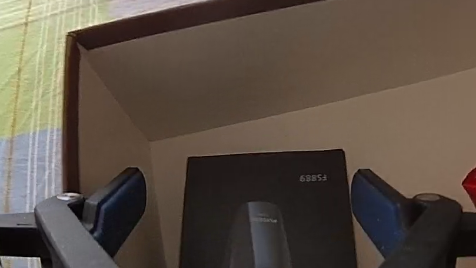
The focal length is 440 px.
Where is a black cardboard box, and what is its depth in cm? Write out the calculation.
Pixel: (266, 222)
Endpoints: (182, 218), (352, 227)
Size in the image = √((352 - 182)² + (227 - 218)²) = 170 px
Real size ≈ 7.8 cm
Depth = focal length · real size / size in the image = 440 · 7.8 / 170 = 20.2 cm
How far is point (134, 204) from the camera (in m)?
0.128
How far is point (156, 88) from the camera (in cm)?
21.4
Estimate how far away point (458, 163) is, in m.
0.243
